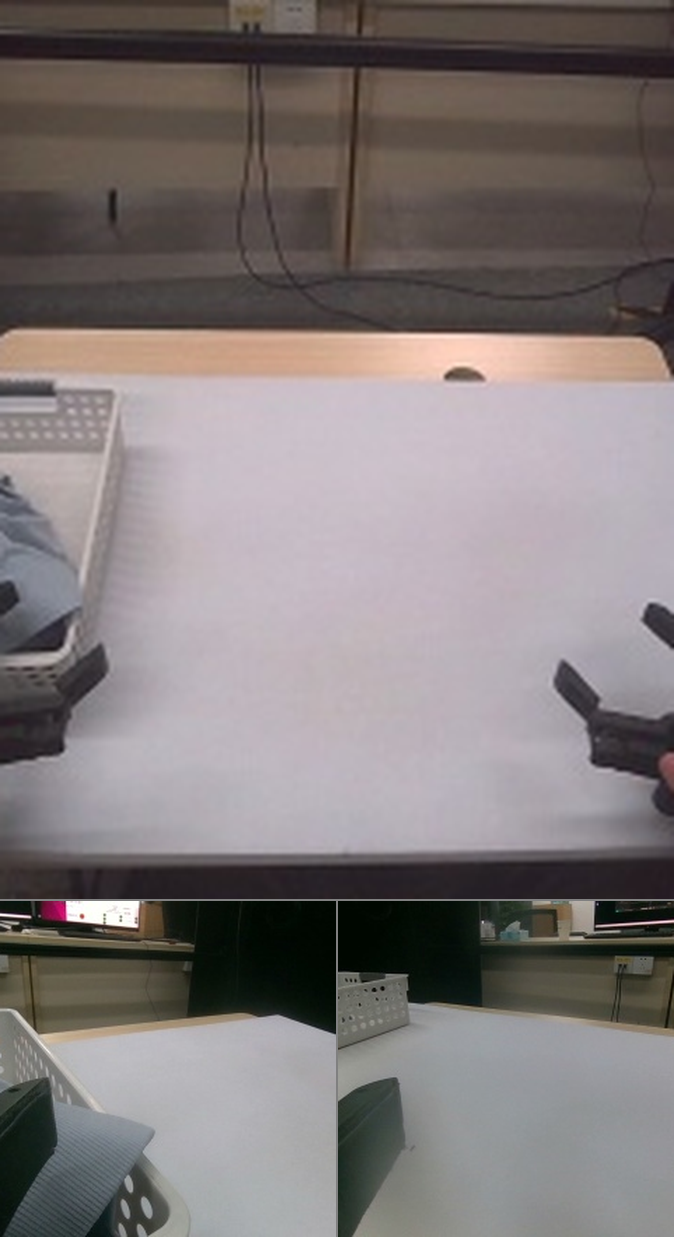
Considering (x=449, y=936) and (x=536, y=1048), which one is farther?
(x=449, y=936)

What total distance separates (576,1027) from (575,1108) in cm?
23.2

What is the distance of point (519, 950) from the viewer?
5.415ft

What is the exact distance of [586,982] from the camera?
1.51 metres

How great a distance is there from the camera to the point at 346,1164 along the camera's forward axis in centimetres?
6.7

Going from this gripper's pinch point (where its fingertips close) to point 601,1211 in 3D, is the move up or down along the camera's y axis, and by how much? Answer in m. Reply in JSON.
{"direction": "down", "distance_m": 0.076}

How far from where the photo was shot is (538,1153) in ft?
0.73

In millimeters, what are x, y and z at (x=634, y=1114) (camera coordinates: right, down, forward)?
(110, 39, 256)

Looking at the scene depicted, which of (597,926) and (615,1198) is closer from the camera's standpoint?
(615,1198)

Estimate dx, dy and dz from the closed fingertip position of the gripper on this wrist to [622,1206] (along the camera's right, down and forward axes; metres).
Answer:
(0.055, 0.075, 0.063)

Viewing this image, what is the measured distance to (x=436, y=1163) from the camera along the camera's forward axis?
8.62 inches

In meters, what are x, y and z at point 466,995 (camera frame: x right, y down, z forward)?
(-0.186, -0.348, 1.448)

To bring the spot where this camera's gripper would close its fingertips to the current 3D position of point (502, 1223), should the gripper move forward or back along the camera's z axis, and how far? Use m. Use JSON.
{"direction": "forward", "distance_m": 0.059}

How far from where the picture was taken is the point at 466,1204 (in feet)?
0.61

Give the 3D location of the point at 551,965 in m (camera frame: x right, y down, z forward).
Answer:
(0.240, -0.538, 1.578)

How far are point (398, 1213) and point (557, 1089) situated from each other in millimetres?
179

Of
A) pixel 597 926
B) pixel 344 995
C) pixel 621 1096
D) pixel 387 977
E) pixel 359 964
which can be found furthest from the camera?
pixel 597 926

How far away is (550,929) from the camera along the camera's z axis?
1.97 meters

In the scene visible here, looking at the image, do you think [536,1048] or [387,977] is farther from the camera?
[387,977]

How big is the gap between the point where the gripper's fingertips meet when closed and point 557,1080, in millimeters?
211

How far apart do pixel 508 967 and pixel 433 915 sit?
602 millimetres

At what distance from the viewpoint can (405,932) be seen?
111.7cm

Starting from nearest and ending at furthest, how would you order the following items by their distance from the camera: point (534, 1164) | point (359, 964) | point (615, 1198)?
point (615, 1198) < point (534, 1164) < point (359, 964)

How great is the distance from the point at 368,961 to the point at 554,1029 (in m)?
0.83

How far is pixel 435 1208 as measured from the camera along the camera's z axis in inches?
7.26

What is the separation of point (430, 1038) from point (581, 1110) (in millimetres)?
278

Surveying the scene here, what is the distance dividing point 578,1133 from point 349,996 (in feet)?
1.24
